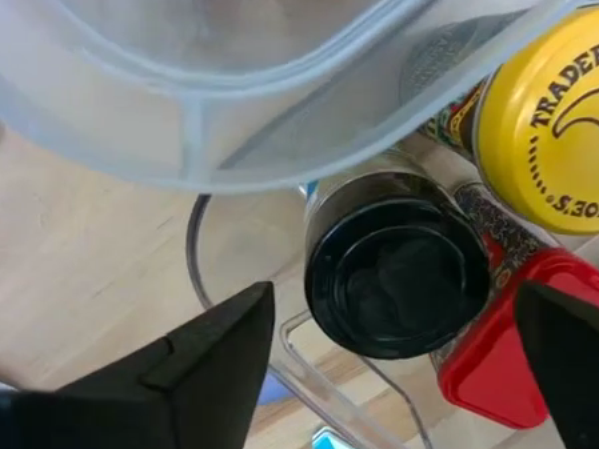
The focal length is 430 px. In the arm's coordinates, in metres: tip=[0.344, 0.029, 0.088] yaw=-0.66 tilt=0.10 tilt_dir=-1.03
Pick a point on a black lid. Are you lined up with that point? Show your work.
Black lid: pixel (395, 281)
Going straight down, the gripper lands at: (396, 298)
Offset right in the image ≈ -0.001 m
Offset up in the image ≈ 0.006 m
Image right, in the arm's axes = (cos(yaw), sin(yaw)) = (cos(-0.66), sin(-0.66)) = (0.790, -0.613)
Image up, in the arm's axes = (-sin(yaw), cos(yaw)) = (0.613, 0.790)
Move = offset right · image right + offset up · image up = -0.001 · (0.790, -0.613) + 0.006 · (0.613, 0.790) = (0.003, 0.005) m
Target = tip + move = (0.344, 0.029) + (0.003, 0.005) = (0.347, 0.034) m
Distance to move = √(0.003² + 0.005²) = 0.006 m
Lined up (within 0.02 m)? 0.006 < 0.02, so yes
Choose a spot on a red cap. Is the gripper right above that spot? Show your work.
Red cap: pixel (492, 371)
Going straight down, the gripper lands at: (396, 298)
Offset right in the image ≈ 0.041 m
Offset up in the image ≈ -0.048 m
Image right, in the arm's axes = (cos(yaw), sin(yaw)) = (cos(-0.66), sin(-0.66)) = (0.790, -0.613)
Image up, in the arm's axes = (-sin(yaw), cos(yaw)) = (0.613, 0.790)
Move = offset right · image right + offset up · image up = 0.041 · (0.790, -0.613) + (-0.048) · (0.613, 0.790) = (0.003, -0.063) m
Target = tip + move = (0.344, 0.029) + (0.003, -0.063) = (0.347, -0.034) m
Distance to move = √(0.003² + (-0.063)²) = 0.063 m
Lined up (within 0.02 m)? 0.063 ≥ 0.02, so no
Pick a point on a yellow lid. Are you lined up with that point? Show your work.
Yellow lid: pixel (592, 116)
Going straight down, the gripper lands at: (396, 298)
Offset right in the image ≈ 0.038 m
Offset up in the image ≈ 0.046 m
Image right, in the arm's axes = (cos(yaw), sin(yaw)) = (cos(-0.66), sin(-0.66)) = (0.790, -0.613)
Image up, in the arm's axes = (-sin(yaw), cos(yaw)) = (0.613, 0.790)
Move = offset right · image right + offset up · image up = 0.038 · (0.790, -0.613) + 0.046 · (0.613, 0.790) = (0.058, 0.013) m
Target = tip + move = (0.344, 0.029) + (0.058, 0.013) = (0.402, 0.042) m
Distance to move = √(0.058² + 0.013²) = 0.059 m
Lined up (within 0.02 m)? 0.059 ≥ 0.02, so no
